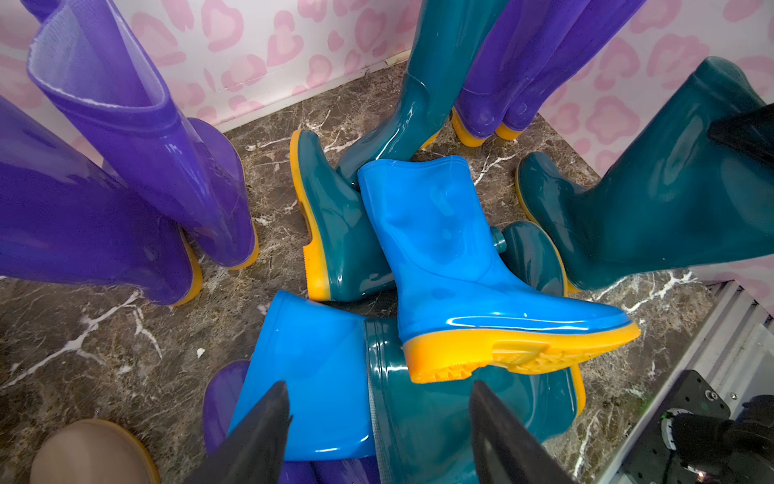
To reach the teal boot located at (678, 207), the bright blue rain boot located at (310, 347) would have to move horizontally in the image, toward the right.
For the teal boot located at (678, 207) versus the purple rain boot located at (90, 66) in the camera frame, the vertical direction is down.
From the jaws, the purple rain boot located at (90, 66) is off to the left as seen in the photo.
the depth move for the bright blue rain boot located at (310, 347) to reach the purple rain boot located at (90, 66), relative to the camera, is closer
